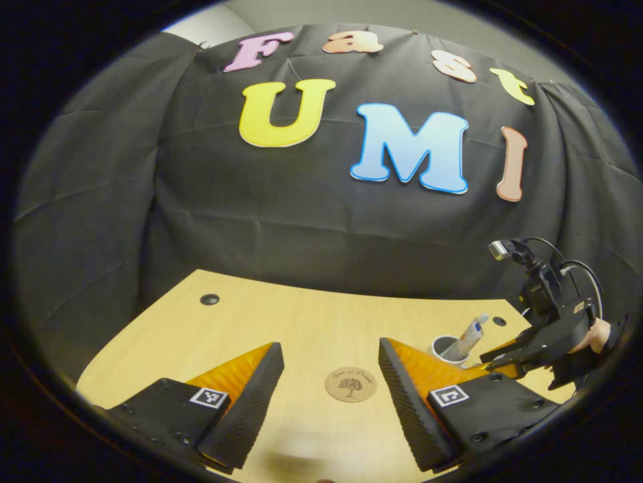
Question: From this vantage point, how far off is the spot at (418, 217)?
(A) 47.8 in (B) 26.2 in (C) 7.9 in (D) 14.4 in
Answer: (B)

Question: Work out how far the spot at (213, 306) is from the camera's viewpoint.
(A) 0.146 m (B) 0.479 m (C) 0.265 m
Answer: (B)

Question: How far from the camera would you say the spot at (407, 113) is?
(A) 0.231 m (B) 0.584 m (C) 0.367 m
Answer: (B)

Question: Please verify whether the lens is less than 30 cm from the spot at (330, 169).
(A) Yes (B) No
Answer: (B)

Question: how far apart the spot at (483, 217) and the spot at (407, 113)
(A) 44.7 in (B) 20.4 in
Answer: (B)

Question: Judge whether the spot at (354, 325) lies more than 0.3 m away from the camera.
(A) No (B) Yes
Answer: (B)

